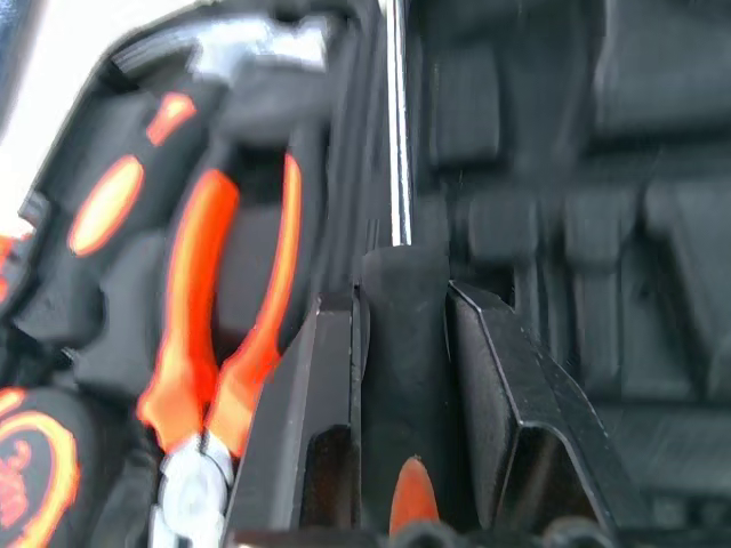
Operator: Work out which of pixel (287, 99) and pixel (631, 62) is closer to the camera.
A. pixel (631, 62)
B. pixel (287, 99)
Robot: A
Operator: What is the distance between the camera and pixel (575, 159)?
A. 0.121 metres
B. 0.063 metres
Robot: A
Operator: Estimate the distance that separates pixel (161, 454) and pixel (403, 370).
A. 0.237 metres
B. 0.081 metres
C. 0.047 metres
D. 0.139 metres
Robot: B
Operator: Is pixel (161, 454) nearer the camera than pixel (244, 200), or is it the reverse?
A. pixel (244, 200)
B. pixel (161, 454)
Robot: B
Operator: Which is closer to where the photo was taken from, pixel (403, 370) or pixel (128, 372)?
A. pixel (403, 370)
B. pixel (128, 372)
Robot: A
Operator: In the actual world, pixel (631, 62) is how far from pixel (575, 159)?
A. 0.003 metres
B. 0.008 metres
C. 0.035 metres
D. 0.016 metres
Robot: C
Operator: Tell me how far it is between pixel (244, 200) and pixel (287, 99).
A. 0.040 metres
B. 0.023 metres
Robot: A
